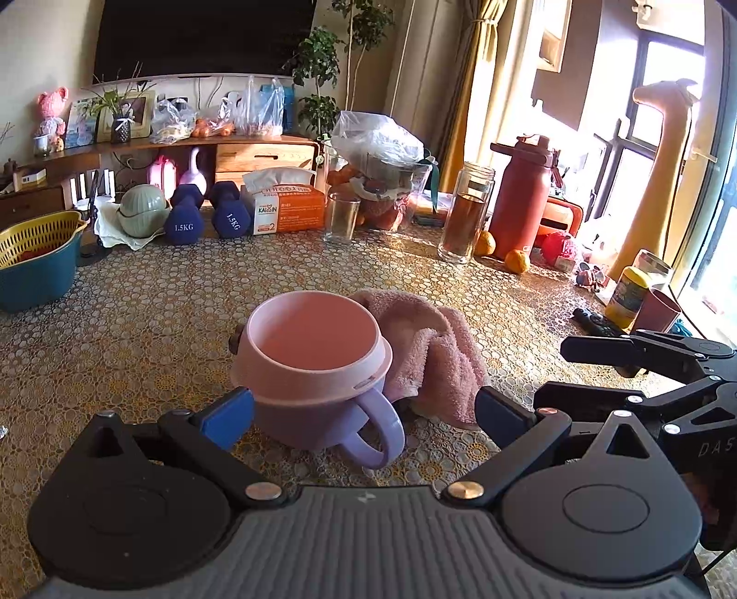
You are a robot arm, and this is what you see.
extra depth of pixel (179, 202) over pixel (608, 346) (cm): 33.5
measured depth of pixel (284, 210) (cm): 52.4
pixel (225, 297) camera distance (cm): 37.6
pixel (635, 173) camera depth (cm): 194.7
pixel (108, 167) z distance from camera (cm): 132.6
pixel (292, 269) distance to camera (cm): 45.8
pixel (179, 202) → pixel (225, 297) length (cm): 26.5
